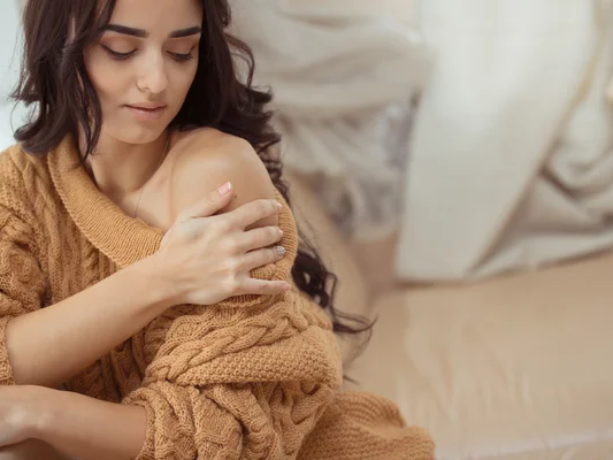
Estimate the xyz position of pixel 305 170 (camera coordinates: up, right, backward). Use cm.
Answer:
(15, 0, -229)

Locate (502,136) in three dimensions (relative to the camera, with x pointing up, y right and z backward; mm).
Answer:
(239, 498, -2335)

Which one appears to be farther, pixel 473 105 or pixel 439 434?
pixel 473 105

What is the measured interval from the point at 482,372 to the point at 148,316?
100 cm

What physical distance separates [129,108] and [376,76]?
1314 mm

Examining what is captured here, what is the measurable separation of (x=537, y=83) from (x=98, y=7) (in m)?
1.47

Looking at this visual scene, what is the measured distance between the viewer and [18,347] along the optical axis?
1147 mm

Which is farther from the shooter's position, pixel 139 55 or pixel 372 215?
pixel 372 215

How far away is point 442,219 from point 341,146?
323 mm

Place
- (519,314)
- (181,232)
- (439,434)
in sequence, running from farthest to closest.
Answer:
1. (519,314)
2. (439,434)
3. (181,232)

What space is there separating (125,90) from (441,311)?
49.6 inches

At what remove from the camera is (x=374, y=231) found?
8.10 ft

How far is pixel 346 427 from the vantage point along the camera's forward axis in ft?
4.31

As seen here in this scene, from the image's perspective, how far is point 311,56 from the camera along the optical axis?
7.62ft

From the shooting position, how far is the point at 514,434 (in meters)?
1.74

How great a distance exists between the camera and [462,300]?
7.42ft

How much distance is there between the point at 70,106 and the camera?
1204 mm

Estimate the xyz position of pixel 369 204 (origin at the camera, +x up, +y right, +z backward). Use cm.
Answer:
(7, 17, -247)

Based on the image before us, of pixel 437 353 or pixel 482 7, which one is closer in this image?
pixel 437 353

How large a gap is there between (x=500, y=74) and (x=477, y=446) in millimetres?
1048

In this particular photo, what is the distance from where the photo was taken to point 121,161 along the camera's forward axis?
1309 mm

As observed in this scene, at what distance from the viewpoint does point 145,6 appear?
1.11 m

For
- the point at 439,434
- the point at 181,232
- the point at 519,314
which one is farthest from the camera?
the point at 519,314
